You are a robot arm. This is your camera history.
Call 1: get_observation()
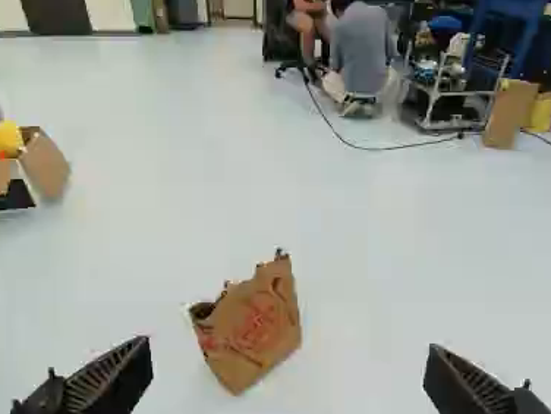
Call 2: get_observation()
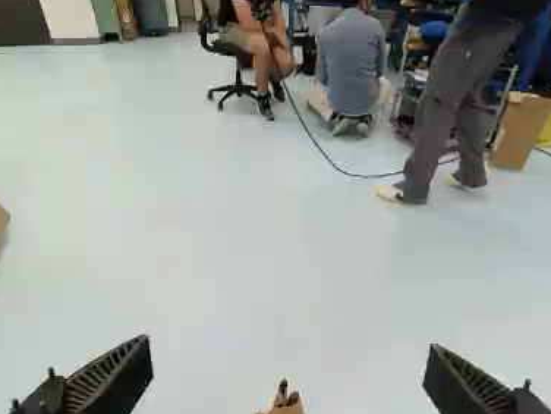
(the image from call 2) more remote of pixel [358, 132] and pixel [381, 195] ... Pixel [358, 132]
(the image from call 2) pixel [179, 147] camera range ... 2.54 meters
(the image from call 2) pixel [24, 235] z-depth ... 1.66 meters
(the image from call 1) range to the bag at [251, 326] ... 0.97 meters
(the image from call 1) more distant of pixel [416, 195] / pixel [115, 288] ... Pixel [416, 195]
